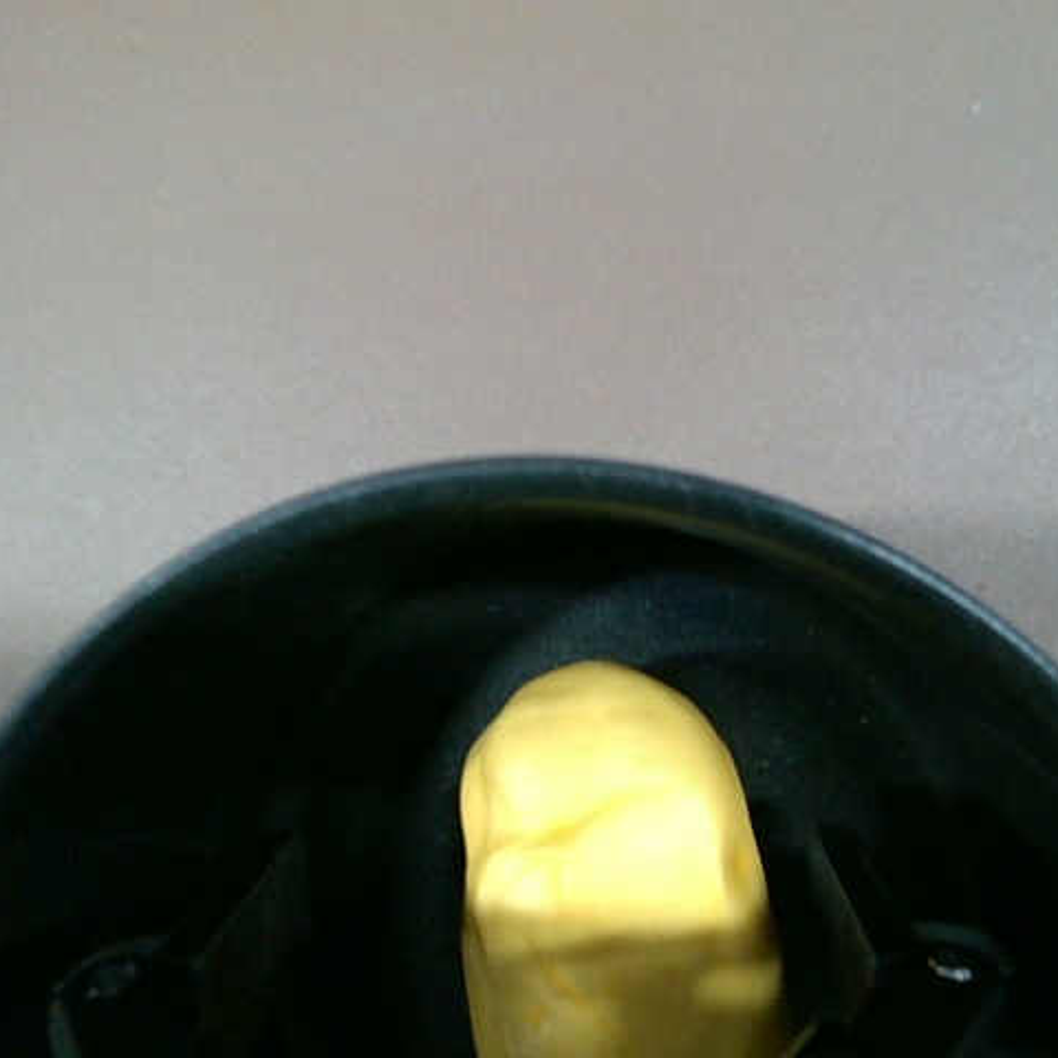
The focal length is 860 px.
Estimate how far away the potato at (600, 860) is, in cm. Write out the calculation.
Physical span ≈ 4.5 cm
Edges: (466, 862), (759, 858)
Span in the image = √((759 - 466)² + (862 - 858)²) = 293 px
Depth = focal length · physical span / span in the image = 860 · 4.5 / 293 = 13.2 cm
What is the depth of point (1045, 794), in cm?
11.9
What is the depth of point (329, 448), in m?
0.190
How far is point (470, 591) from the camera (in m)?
0.170
